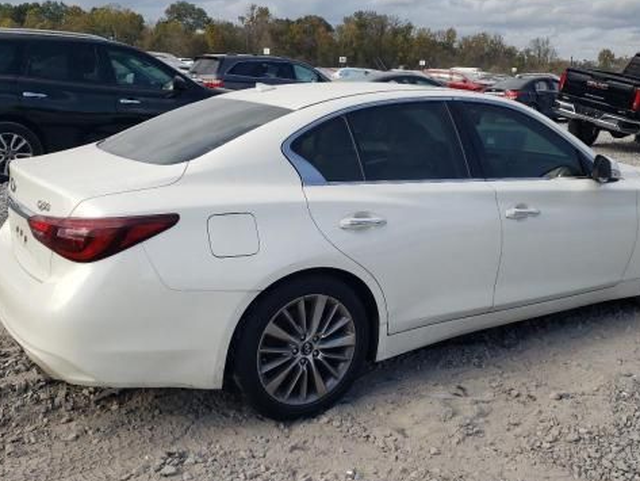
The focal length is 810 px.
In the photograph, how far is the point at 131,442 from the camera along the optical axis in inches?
139

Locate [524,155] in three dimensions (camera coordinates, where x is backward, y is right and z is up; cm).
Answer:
(-454, 116, 48)

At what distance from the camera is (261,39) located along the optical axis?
64.0 m

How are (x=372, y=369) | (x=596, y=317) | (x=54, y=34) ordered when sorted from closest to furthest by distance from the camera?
(x=372, y=369) < (x=596, y=317) < (x=54, y=34)

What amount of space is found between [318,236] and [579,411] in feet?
5.08

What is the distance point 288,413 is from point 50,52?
23.2 feet

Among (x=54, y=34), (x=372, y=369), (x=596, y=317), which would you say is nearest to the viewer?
(x=372, y=369)

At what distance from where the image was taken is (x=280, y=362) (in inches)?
142

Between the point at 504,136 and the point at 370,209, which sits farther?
the point at 504,136

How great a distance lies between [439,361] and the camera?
4.45 m

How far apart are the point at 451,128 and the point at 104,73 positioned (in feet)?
21.5

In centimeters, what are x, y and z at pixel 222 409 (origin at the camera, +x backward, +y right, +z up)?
(-382, -46, -79)

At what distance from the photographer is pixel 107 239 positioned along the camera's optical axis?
3.21m

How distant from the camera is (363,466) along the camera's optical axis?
3348 millimetres

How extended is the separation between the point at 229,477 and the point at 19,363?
155cm

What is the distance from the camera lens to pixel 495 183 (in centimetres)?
428

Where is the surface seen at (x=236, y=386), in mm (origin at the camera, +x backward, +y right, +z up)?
(-3691, -380, -664)

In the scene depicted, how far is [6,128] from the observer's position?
914cm

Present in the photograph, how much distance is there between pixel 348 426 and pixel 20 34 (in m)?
7.32

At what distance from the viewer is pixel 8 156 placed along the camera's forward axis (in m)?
9.22

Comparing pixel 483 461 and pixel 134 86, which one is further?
pixel 134 86

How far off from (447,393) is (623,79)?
11.8 m
